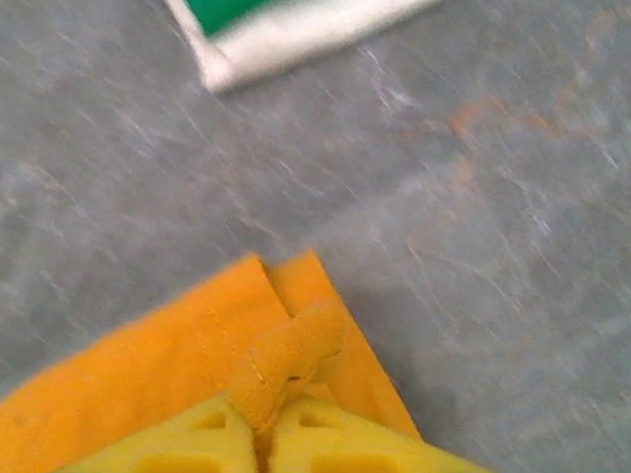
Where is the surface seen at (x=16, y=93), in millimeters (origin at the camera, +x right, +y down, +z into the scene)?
(-102, -49, 181)

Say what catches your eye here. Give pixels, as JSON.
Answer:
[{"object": "orange tee", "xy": [159, 399]}]

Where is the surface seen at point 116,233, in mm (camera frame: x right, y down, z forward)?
(-62, -1, 171)

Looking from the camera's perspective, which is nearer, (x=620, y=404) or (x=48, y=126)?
(x=620, y=404)

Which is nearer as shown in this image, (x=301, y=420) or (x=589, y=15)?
(x=301, y=420)

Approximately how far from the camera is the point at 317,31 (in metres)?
0.17

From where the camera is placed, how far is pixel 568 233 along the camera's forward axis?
0.527 feet

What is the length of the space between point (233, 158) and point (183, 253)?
0.108 ft

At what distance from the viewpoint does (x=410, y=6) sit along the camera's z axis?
16.9cm

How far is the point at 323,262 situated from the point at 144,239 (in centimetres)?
5.5

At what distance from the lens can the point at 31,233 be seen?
17.3 cm

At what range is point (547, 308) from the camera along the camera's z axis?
0.520 ft

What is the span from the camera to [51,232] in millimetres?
173

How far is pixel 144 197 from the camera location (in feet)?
0.56

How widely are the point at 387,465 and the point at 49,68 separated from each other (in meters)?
0.17

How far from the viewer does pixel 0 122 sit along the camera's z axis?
0.18 m

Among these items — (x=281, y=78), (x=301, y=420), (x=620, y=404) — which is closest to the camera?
(x=301, y=420)

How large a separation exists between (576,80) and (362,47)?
0.06m
